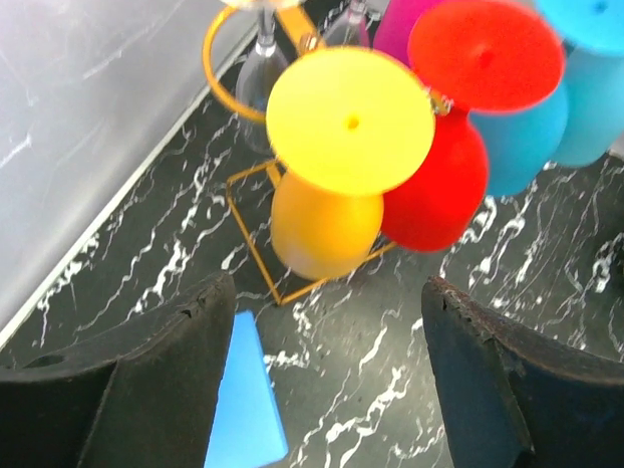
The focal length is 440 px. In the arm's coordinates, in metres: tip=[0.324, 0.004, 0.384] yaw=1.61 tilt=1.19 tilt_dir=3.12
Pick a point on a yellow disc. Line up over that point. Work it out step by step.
Yellow disc: pixel (351, 121)
Where the gripper would land: (287, 342)
Gap right in the picture ≈ 0.014 m
Gap up in the picture ≈ 0.079 m
Picture right, in the arm's axes = (cos(yaw), sin(yaw)) = (cos(1.61), sin(1.61)) = (-0.039, 0.999)
Picture up, in the arm's axes = (-sin(yaw), cos(yaw)) = (-0.999, -0.039)
Move = gap right × picture right + gap up × picture up = 0.014 × (-0.039, 0.999) + 0.079 × (-0.999, -0.039) = (-0.079, 0.011) m
Target = tip + move = (0.324, 0.004) + (-0.079, 0.011) = (0.245, 0.015) m
Distance to move = √((-0.079)² + 0.011²) = 0.080 m
Lined up already (within 0.02 m)? 0.080 ≥ 0.02, so no
